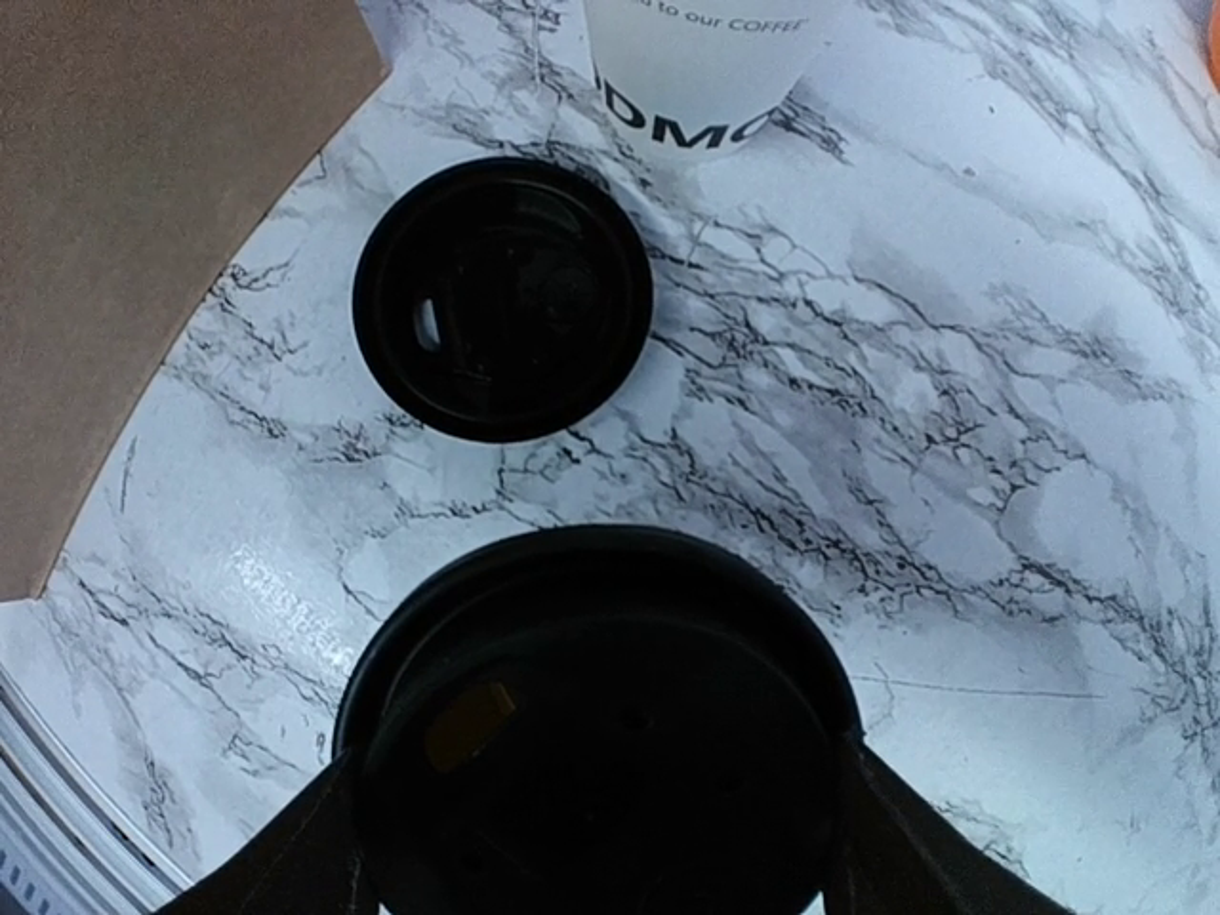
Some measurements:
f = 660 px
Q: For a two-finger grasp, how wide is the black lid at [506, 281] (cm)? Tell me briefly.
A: Something like 9.0 cm.
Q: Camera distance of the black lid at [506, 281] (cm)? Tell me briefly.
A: Maybe 20.3 cm.
